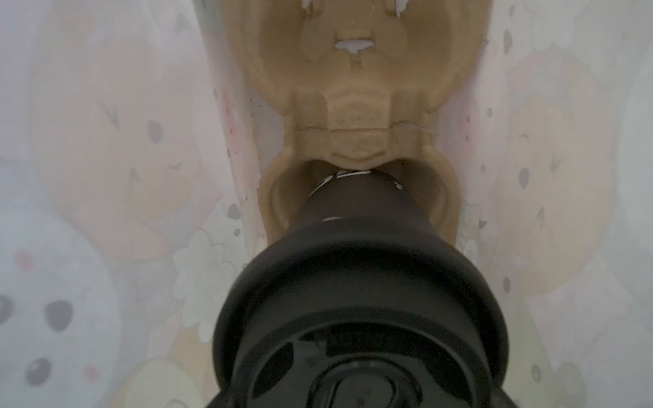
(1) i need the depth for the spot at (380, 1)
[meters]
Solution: around 0.146 meters
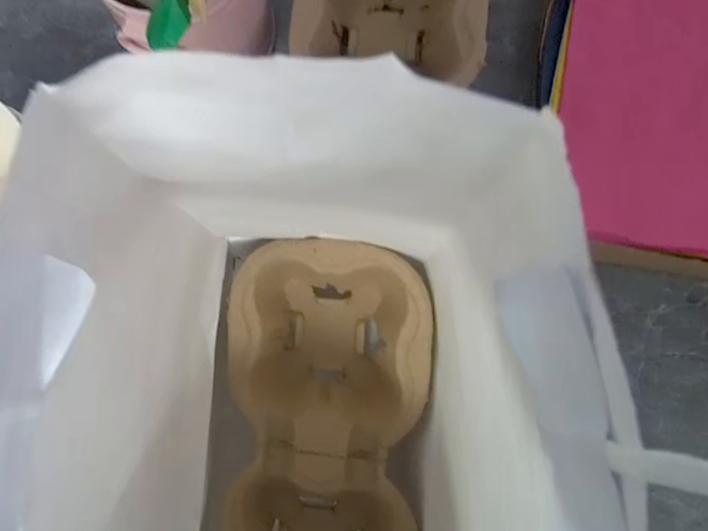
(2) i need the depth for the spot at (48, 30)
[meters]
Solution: around 0.407 meters
